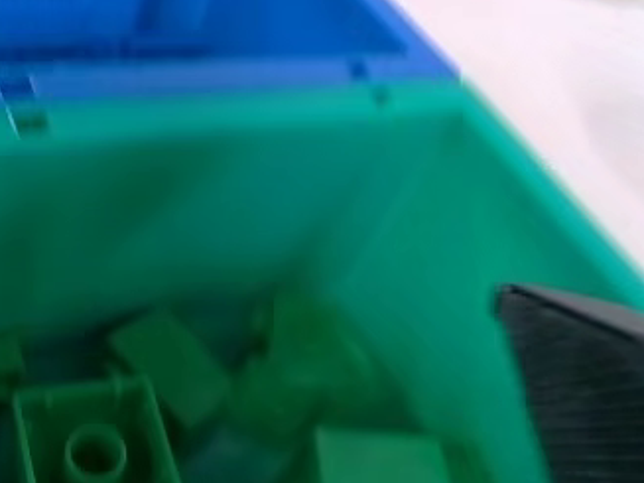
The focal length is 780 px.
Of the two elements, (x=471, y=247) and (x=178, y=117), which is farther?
(x=471, y=247)

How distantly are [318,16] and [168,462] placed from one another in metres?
0.149

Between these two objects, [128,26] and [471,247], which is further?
[128,26]

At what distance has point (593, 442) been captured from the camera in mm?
83

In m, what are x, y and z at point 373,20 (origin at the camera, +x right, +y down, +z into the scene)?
(0.014, -0.064, 0.231)

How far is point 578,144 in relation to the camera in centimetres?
39.4

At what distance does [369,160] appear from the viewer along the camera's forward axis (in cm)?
20.3

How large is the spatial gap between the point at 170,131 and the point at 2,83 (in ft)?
0.111

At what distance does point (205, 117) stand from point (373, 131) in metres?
0.050

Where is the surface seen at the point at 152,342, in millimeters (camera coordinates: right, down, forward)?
(-42, 25, 191)

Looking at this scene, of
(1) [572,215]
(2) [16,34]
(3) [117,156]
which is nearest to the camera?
(3) [117,156]

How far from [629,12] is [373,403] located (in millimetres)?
405

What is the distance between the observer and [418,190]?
0.219 m

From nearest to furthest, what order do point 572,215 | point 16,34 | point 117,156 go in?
point 117,156
point 572,215
point 16,34

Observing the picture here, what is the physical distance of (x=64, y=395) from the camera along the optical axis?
0.164 m

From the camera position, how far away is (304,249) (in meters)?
0.220

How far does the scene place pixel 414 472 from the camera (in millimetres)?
189

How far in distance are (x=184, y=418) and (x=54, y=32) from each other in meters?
0.150

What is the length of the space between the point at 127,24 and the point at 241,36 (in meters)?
0.041

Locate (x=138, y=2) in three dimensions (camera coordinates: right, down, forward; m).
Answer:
(-0.065, -0.085, 0.270)

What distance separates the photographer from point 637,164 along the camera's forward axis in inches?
15.72

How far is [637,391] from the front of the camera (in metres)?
0.076
